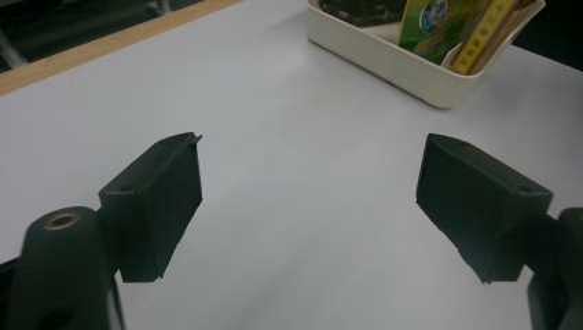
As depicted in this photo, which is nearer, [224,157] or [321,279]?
[321,279]

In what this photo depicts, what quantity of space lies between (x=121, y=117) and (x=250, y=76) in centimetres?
14.5

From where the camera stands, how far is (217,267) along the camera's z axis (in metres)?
0.210

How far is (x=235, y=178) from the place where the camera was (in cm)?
25.9

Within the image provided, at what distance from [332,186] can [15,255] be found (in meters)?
0.236

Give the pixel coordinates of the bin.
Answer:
(406, 65)

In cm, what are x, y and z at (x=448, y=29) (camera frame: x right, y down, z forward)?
(16.9, -14.6, 31.9)

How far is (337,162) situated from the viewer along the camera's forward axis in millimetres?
279

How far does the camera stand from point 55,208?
228 mm

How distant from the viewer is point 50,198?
9.15 inches

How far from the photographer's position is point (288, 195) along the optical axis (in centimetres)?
25.2

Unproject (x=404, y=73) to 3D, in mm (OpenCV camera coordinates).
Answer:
(126, -102, 331)

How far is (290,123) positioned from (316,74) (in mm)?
92

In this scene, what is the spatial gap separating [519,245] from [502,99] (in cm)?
36.4

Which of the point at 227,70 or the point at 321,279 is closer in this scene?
the point at 321,279

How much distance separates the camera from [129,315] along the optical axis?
0.187 meters

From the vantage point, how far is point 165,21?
17.01 inches

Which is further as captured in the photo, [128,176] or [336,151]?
[336,151]
